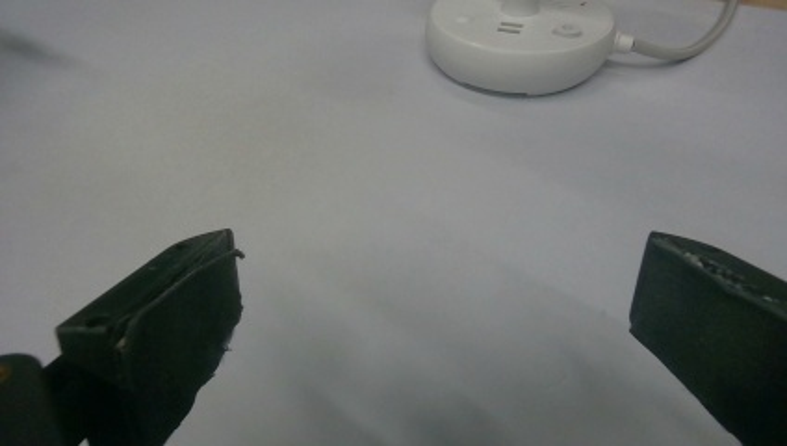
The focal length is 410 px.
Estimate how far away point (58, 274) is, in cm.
17.3
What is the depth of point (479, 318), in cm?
15.0
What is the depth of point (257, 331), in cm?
15.1
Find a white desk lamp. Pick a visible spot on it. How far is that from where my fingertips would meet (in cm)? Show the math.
Where the fingertips would meet: pixel (424, 246), depth ≈ 11.2 cm
White desk lamp: pixel (526, 47), depth ≈ 22.6 cm
Forward = object depth - fingertip depth = 22.6 - 11.2 = 11.4 cm
Right of the fingertips ≈ 6.6 cm
Down from the fingertips ≈ -10.5 cm
Distance = √(forward² + right² + down²) = √(11.4² + 6.6² + (-10.5)²) = 16.8 cm
